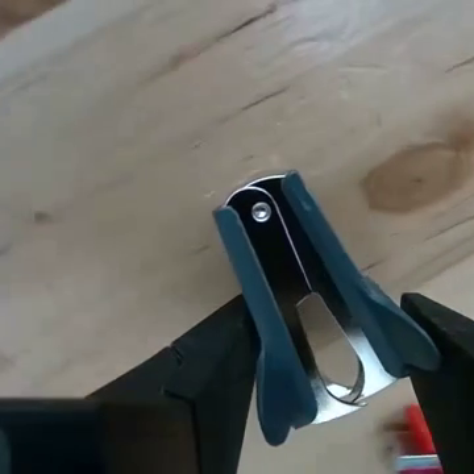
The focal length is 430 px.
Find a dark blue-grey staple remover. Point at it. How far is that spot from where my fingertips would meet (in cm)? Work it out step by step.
Where the fingertips would meet: pixel (327, 315), depth ~ 11.0 cm
Dark blue-grey staple remover: pixel (291, 262), depth ~ 8.7 cm
Ahead = object depth - fingertip depth = 8.7 - 11.0 = -2.3 cm
Right of the fingertips ~ -0.9 cm
Down from the fingertips ~ -1.5 cm
Total distance = sqrt(ahead**2 + right**2 + down**2) = sqrt((-2.3)**2 + (-0.9)**2 + (-1.5)**2) = 2.9 cm
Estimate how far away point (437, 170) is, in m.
0.10
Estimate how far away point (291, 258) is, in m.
0.09
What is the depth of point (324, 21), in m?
0.08
